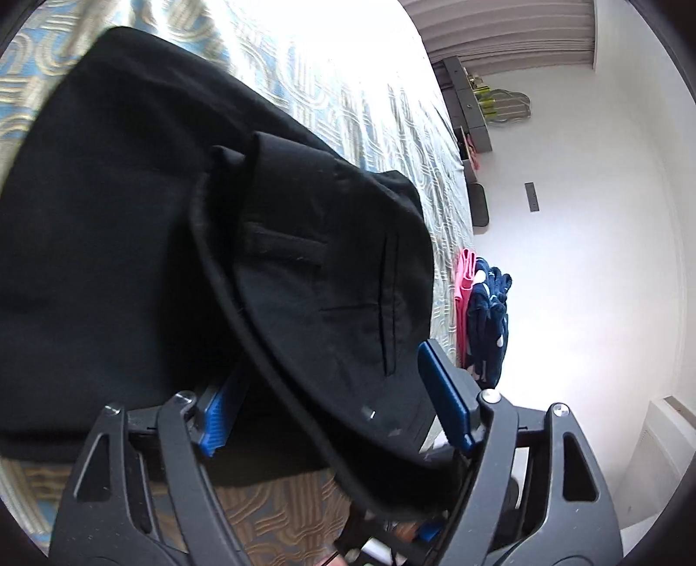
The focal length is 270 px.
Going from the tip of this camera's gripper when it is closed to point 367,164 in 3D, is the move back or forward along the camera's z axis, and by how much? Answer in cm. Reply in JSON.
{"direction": "forward", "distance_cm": 13.4}

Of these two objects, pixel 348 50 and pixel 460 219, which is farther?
pixel 460 219

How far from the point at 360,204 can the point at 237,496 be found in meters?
0.187

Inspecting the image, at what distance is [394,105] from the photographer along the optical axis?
0.359 meters

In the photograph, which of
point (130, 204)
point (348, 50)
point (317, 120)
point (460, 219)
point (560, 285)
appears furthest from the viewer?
point (560, 285)

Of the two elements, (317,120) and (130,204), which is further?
(317,120)

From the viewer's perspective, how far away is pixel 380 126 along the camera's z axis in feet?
0.998

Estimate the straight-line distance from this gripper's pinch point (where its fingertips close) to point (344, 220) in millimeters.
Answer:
70

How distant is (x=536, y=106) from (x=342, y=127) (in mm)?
2847

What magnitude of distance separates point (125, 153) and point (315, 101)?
179 millimetres

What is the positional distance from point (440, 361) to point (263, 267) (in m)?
0.084

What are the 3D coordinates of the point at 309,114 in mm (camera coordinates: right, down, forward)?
(-24, -138, 199)

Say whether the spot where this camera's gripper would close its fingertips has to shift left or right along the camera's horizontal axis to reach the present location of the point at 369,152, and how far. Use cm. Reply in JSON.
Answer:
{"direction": "right", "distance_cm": 3.6}

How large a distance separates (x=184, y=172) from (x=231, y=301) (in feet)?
0.224

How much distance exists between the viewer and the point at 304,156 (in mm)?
122

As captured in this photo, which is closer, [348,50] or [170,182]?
[170,182]

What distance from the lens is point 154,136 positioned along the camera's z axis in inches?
3.61

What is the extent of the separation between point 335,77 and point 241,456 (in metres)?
0.340

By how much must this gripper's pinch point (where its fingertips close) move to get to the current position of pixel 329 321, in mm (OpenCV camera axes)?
(-4, -9, 15)

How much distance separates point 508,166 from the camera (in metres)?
1.898

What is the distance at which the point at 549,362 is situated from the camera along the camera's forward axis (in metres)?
1.613

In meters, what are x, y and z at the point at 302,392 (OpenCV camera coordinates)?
(-0.014, 0.046, 0.098)

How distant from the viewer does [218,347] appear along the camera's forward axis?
113mm

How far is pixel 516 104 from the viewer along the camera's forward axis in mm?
1742

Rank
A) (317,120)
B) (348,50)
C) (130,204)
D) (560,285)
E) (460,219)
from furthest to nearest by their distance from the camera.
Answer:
(560,285), (460,219), (348,50), (317,120), (130,204)

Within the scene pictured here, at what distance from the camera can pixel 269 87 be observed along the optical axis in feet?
0.543

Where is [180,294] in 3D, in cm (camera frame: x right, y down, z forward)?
(-6.9, 0.8, 10.3)
